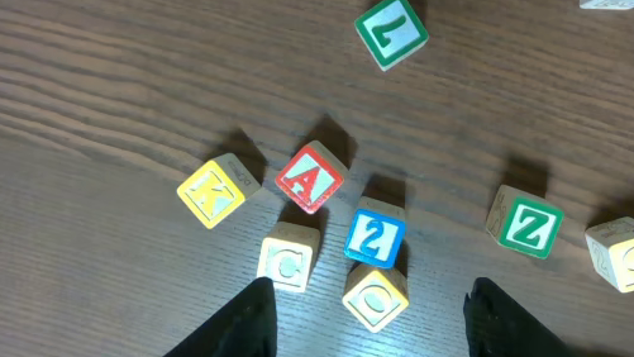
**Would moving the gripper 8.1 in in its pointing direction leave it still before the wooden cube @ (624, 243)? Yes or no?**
No

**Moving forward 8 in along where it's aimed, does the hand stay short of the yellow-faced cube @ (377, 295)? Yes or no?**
No

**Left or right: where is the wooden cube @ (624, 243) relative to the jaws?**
right

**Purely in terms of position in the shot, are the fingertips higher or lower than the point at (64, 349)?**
Higher

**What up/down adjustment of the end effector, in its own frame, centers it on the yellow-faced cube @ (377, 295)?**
4.1 in down

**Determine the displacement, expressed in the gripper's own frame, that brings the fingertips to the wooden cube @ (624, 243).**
5.7 in right, then 2.8 in down, then 4.4 in forward

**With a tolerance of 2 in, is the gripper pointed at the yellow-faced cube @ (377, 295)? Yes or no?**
No

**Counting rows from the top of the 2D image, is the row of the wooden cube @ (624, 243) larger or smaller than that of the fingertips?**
Smaller

